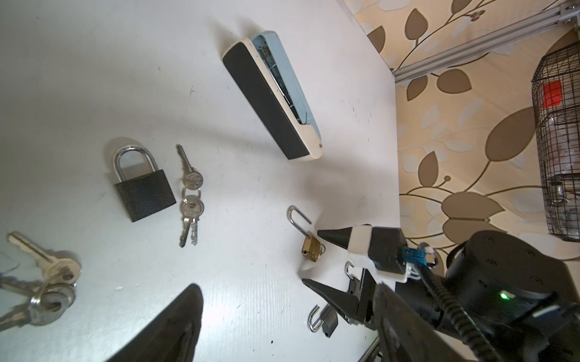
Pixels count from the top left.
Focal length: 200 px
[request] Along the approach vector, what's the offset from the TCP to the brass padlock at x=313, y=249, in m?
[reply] 0.160m
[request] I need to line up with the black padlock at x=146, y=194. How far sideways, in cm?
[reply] Left 10.5cm
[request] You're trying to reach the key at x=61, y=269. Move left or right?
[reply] Left
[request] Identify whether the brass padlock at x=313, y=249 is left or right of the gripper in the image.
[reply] Right
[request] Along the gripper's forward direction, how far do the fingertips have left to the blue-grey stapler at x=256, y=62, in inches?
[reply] 6.6in
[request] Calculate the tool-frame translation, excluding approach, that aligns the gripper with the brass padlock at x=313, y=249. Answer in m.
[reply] Right 0.037m; down 0.128m
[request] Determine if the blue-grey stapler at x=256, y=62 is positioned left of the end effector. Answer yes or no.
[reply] Yes
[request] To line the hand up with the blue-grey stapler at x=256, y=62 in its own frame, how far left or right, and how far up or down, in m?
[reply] Left 0.029m; up 0.096m
